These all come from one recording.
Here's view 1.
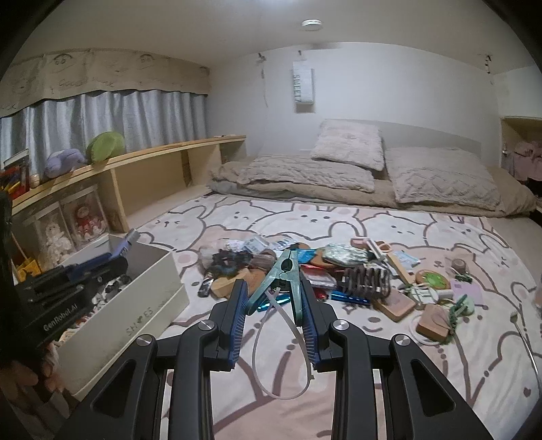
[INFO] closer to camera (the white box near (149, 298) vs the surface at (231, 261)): white box near (149, 298)
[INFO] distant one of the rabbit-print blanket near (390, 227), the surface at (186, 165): surface at (186, 165)
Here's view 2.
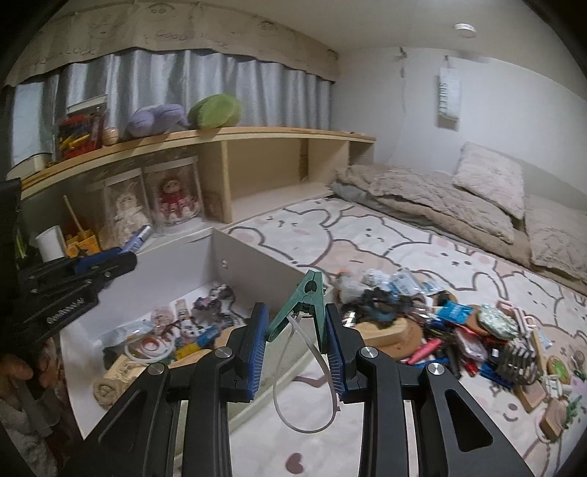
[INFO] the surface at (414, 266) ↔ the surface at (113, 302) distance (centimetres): 68.1
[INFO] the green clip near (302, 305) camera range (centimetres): 11.9
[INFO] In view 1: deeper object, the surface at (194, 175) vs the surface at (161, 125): surface at (194, 175)
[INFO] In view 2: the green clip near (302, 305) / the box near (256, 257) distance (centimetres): 23.1
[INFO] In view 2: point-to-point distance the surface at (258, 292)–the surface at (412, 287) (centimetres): 30.1
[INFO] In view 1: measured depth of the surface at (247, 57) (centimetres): 109.0
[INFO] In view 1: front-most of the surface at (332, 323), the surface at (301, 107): surface at (332, 323)
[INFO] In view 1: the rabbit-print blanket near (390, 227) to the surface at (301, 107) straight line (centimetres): 97.2
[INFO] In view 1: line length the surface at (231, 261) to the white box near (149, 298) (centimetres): 19.4
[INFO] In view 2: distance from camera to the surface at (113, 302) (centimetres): 27.5
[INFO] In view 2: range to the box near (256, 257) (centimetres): 34.0
